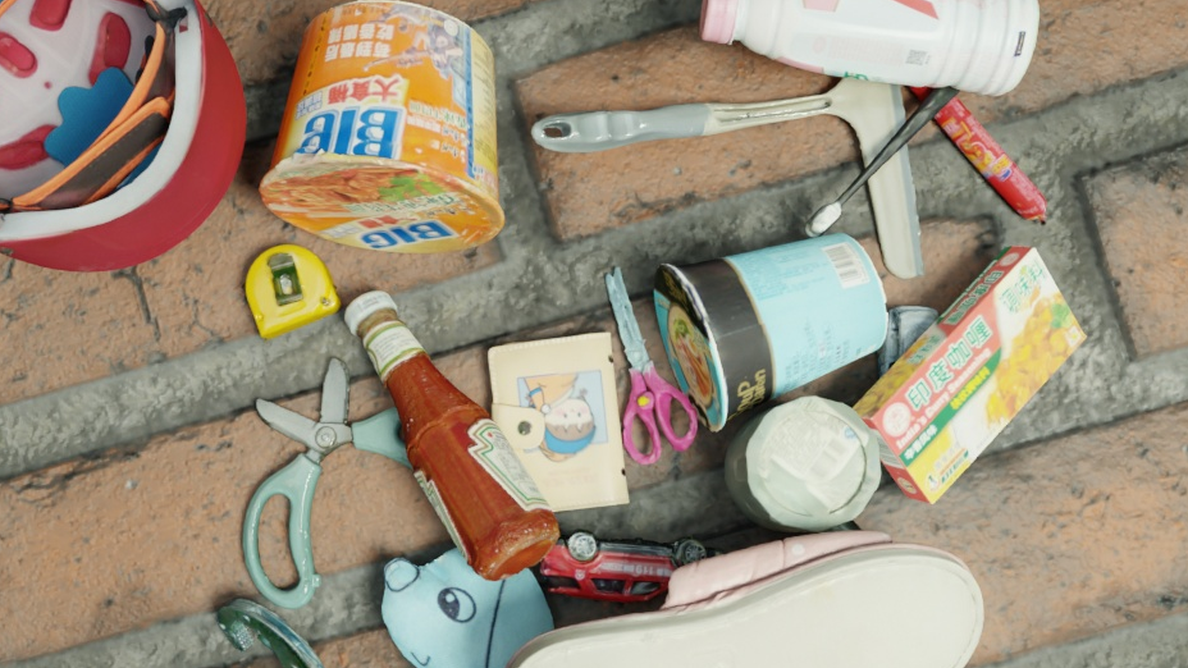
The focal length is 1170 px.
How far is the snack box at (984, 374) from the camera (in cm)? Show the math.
Edges: (1056, 283), (883, 465)
Real span ~ 15.7 cm
Span in the image = sqrt((1056 - 883)**2 + (465 - 283)**2) = 251 px
Depth = focal length * real span / span in the image = 1170 * 15.7 / 251 = 73.2 cm
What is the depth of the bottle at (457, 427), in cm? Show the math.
Edges: (358, 295), (530, 567)
Real span ~ 20.3 cm
Span in the image = sqrt((530 - 358)**2 + (567 - 295)**2) = 322 px
Depth = focal length * real span / span in the image = 1170 * 20.3 / 322 = 73.8 cm
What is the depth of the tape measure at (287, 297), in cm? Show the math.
Edges: (248, 303), (329, 270)
Real span ~ 5.8 cm
Span in the image = sqrt((329 - 248)**2 + (303 - 270)**2) = 87 px
Depth = focal length * real span / span in the image = 1170 * 5.8 / 87 = 78.0 cm
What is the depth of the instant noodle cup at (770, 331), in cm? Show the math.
Edges: (668, 359), (870, 257)
Real span ~ 14.2 cm
Span in the image = sqrt((870 - 668)**2 + (359 - 257)**2) = 226 px
Depth = focal length * real span / span in the image = 1170 * 14.2 / 226 = 73.5 cm
